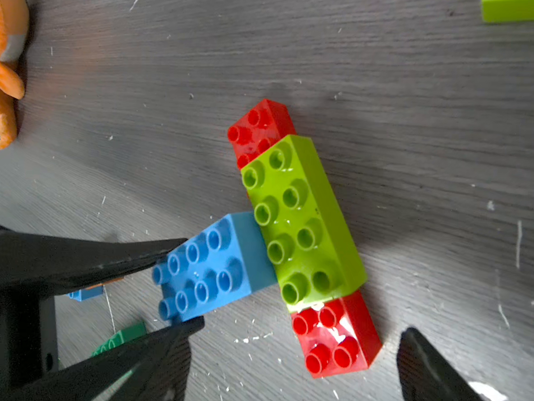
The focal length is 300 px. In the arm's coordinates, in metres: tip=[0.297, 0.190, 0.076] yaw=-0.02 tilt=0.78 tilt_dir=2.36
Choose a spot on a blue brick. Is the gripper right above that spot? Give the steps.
Blue brick: pixel (216, 269)
Going straight down, the gripper lands at: (376, 286)
Error right in the picture ≈ -0.054 m
Error up in the picture ≈ 0.010 m
Picture right, in the arm's axes = (cos(yaw), sin(yaw)) = (cos(-0.02), sin(-0.02)) = (1.000, -0.020)
Picture up, in the arm's axes = (-sin(yaw), cos(yaw)) = (0.020, 1.000)
Move = error right × picture right + error up × picture up = -0.054 × (1.000, -0.020) + 0.010 × (0.020, 1.000) = (-0.054, 0.011) m
Goal = tip + move = (0.297, 0.190) + (-0.054, 0.011) = (0.243, 0.201) m
Distance to move = √((-0.054)² + 0.011²) = 0.055 m
Lined up (within 0.02 m)? 0.055 ≥ 0.02, so no
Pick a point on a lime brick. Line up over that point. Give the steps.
Lime brick: pixel (312, 253)
Going straight down, the gripper lands at: (376, 286)
Error right in the picture ≈ -0.014 m
Error up in the picture ≈ 0.019 m
Picture right, in the arm's axes = (cos(yaw), sin(yaw)) = (cos(-0.02), sin(-0.02)) = (1.000, -0.020)
Picture up, in the arm's axes = (-sin(yaw), cos(yaw)) = (0.020, 1.000)
Move = error right × picture right + error up × picture up = -0.014 × (1.000, -0.020) + 0.019 × (0.020, 1.000) = (-0.014, 0.019) m
Goal = tip + move = (0.297, 0.190) + (-0.014, 0.019) = (0.283, 0.209) m
Distance to move = √((-0.014)² + 0.019²) = 0.024 m
Lined up before the move (within 0.02 m)? 0.024 ≥ 0.02, so no
